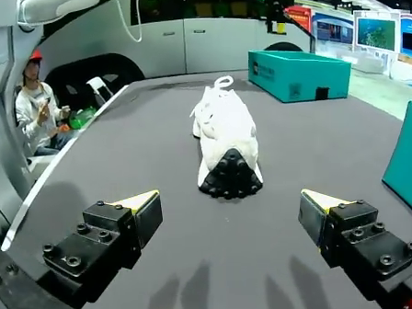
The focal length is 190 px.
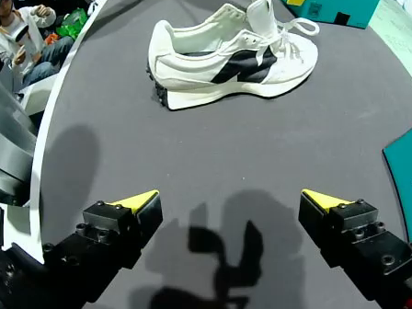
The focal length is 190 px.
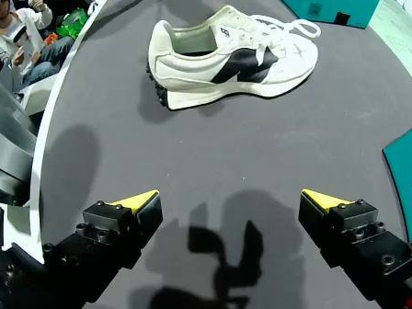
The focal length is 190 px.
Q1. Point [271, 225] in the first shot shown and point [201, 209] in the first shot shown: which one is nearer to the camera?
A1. point [271, 225] in the first shot shown

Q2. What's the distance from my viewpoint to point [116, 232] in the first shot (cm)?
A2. 7.5

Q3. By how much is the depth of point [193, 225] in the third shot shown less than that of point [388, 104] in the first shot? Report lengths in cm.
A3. 192.1

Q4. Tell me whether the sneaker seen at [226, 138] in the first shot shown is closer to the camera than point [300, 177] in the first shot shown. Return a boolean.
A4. True

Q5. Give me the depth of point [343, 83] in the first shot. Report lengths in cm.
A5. 54.0

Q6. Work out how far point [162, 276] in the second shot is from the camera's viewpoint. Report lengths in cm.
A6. 20.8

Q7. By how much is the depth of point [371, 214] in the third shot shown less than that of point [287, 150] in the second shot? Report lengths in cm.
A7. 20.0

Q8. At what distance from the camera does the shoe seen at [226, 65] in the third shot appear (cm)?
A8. 23.1

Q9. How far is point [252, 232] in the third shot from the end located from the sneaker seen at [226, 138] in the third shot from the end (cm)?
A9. 11.6

